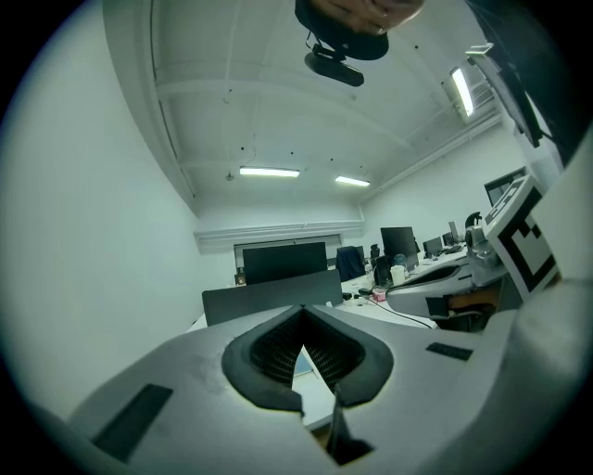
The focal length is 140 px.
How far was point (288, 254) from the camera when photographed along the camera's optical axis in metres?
0.93

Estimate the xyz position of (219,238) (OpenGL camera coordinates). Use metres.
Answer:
(-2.029, -0.032, -3.234)

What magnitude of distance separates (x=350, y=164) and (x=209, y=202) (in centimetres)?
396.7

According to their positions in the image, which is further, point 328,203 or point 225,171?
point 328,203

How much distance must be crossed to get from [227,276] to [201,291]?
0.76 metres

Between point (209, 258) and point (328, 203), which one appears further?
point (328, 203)

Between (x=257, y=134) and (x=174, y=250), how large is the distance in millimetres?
2467

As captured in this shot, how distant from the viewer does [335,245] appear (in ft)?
15.77

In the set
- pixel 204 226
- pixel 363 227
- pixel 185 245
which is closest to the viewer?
pixel 185 245

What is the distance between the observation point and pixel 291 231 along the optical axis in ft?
12.68

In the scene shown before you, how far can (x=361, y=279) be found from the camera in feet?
4.91

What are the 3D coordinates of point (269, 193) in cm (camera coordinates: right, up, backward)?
(-87.8, 127.7, -386.9)

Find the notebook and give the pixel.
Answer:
[299, 371]

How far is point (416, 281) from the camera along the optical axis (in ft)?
0.44

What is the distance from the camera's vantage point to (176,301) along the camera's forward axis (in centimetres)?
144.9

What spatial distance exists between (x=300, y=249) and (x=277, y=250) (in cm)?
17.1

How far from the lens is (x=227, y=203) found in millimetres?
3415

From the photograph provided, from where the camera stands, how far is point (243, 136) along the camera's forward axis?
2186mm
